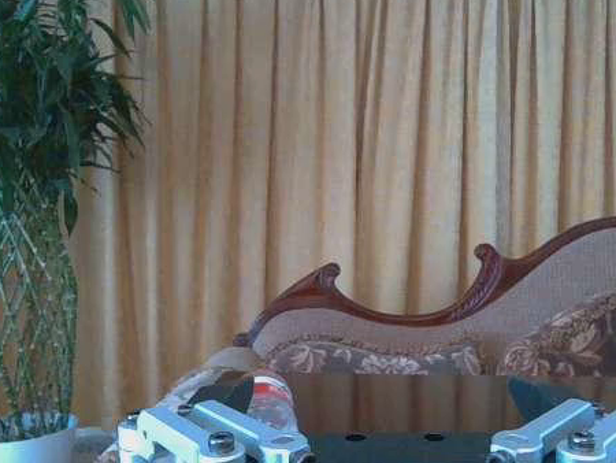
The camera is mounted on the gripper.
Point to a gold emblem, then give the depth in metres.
There isn't a gold emblem in this view.
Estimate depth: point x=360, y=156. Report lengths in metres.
Maybe 2.48 meters.
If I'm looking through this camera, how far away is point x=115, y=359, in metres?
Somewhere near 2.52 meters.
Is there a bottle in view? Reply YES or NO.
YES.
